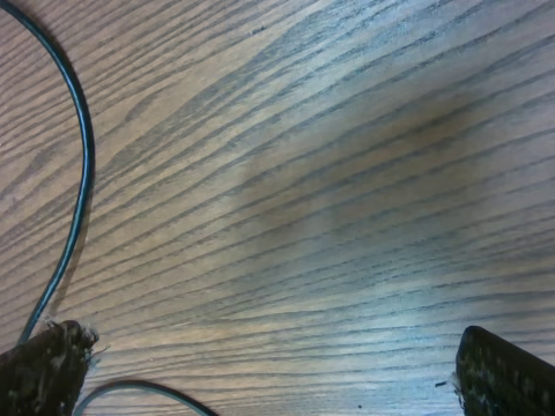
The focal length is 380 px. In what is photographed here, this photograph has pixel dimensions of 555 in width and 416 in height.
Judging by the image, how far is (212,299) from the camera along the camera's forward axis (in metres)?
0.202

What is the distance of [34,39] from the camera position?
7.38 inches

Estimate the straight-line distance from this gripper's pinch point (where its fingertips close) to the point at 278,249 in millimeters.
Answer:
88

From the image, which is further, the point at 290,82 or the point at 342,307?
the point at 342,307

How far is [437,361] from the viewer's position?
17.4 cm

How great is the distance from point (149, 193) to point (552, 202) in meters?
0.179

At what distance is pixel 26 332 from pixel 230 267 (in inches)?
6.57

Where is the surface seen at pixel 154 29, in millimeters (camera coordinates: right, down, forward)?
(-56, -81, 168)

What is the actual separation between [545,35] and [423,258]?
93 millimetres

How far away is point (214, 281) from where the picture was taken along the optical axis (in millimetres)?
198

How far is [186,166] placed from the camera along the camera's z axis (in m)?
0.183

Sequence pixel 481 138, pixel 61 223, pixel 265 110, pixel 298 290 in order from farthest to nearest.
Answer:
1. pixel 61 223
2. pixel 298 290
3. pixel 265 110
4. pixel 481 138

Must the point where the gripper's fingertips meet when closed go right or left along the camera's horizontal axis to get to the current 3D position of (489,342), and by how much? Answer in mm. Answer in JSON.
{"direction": "right", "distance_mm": 48}

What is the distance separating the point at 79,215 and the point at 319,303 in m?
0.141

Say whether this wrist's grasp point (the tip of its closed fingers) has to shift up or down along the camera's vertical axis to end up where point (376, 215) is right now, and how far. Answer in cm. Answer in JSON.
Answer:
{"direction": "up", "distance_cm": 3.1}

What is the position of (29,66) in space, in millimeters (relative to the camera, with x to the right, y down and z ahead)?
(-129, -73, 192)

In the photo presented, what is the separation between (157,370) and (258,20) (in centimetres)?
20.3

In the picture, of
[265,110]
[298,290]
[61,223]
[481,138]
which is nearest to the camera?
[481,138]

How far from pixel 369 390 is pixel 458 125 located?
134mm

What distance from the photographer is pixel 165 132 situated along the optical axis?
18.1 centimetres

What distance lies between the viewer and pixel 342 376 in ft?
0.630

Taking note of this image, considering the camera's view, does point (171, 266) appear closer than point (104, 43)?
No

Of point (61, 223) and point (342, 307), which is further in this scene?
point (61, 223)

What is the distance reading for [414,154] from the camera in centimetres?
15.1

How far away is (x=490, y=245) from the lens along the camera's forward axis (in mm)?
153

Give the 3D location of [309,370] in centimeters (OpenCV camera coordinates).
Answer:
(1.7, 8.5, 19.7)

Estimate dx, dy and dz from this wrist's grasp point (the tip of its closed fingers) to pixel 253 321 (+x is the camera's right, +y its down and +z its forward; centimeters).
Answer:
(-1.2, 2.6, 10.3)
